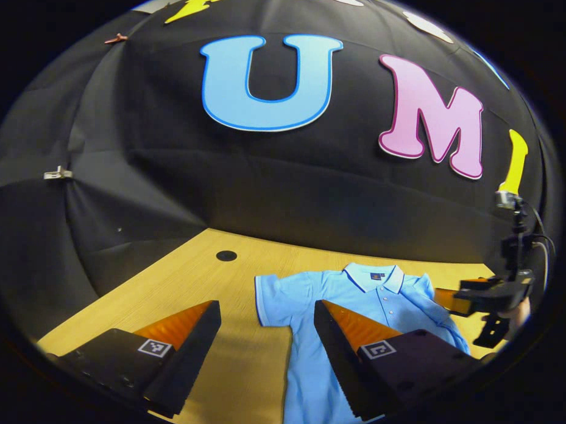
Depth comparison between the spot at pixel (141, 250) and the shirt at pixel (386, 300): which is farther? The spot at pixel (141, 250)
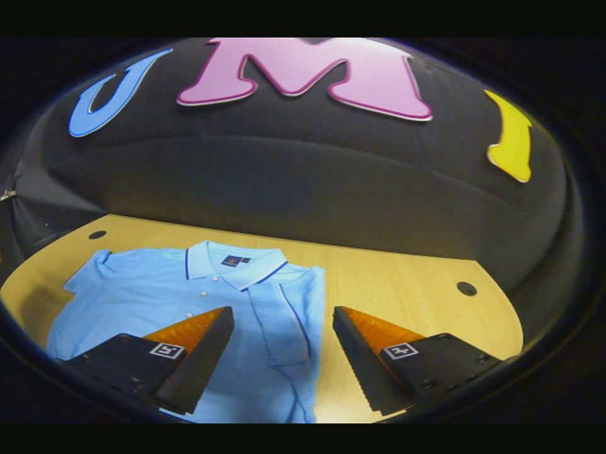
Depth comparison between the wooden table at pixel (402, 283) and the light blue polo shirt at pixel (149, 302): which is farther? The wooden table
